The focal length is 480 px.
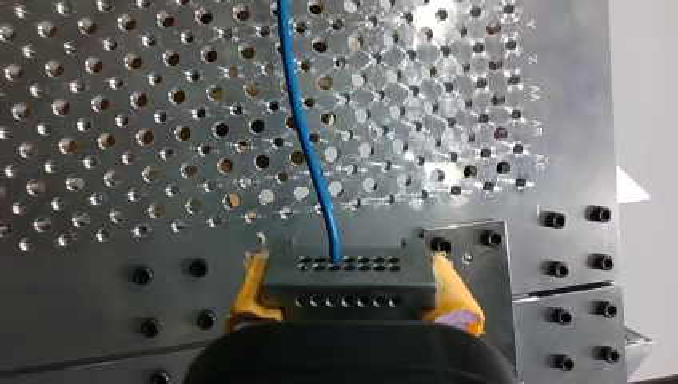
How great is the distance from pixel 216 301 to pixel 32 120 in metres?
0.14

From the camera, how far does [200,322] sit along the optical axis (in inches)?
10.69

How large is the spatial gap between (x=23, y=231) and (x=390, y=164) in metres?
0.20

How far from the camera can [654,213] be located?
326 millimetres

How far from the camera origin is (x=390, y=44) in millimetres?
273

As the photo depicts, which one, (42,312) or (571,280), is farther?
(571,280)

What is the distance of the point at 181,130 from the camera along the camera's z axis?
0.875 feet

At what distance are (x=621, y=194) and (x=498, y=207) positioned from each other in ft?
0.30

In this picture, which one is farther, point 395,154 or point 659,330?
point 659,330

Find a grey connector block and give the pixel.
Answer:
(347,268)

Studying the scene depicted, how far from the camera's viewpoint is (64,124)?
0.26m

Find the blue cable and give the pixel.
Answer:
(304, 136)

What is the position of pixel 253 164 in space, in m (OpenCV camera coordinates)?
(-0.049, -0.023, 0.269)

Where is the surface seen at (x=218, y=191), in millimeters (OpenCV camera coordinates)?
(-68, -8, 268)

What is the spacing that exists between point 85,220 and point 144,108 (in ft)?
0.23

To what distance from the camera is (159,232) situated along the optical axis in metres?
0.27

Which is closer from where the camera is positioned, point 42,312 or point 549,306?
point 42,312

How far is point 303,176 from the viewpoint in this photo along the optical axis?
0.27 m

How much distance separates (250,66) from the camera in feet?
0.86
